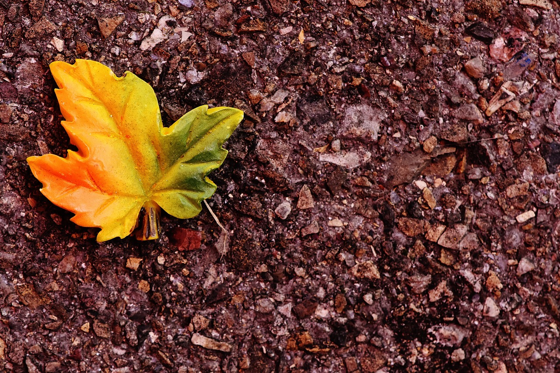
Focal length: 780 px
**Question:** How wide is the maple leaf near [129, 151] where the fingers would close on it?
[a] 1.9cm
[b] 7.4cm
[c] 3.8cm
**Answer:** c

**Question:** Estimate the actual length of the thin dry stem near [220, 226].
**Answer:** 1.4cm

